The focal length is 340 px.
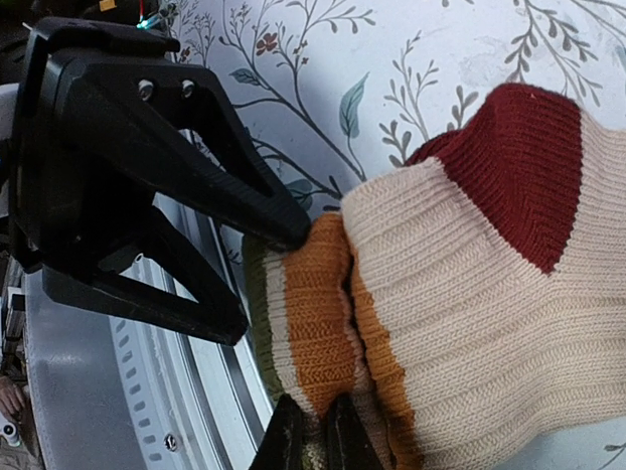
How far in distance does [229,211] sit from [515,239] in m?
0.073

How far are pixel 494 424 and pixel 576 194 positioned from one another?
58 millimetres

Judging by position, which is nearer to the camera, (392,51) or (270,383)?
(270,383)

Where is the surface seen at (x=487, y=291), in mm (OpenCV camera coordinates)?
(41, 13, 73)

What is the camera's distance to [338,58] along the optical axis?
134 millimetres

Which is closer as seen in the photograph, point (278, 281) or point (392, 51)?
point (278, 281)

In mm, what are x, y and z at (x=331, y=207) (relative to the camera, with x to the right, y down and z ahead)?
(7, -10, 124)

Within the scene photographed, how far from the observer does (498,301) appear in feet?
0.237

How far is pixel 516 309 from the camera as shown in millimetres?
71

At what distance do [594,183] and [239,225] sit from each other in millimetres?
93

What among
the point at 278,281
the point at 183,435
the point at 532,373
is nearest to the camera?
the point at 532,373

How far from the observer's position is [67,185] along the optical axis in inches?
3.49

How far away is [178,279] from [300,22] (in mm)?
137

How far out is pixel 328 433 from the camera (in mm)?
75

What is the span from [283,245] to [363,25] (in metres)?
0.105

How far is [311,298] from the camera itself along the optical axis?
0.088 m

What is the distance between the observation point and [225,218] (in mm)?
89

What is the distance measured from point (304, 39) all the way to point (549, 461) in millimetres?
193

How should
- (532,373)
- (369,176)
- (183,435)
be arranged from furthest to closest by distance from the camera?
1. (183,435)
2. (369,176)
3. (532,373)

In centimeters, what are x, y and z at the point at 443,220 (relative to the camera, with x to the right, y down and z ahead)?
(3.1, -0.3, 7.9)

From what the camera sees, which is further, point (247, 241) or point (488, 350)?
point (247, 241)

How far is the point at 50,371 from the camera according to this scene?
0.310 m

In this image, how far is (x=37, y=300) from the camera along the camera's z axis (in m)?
0.375
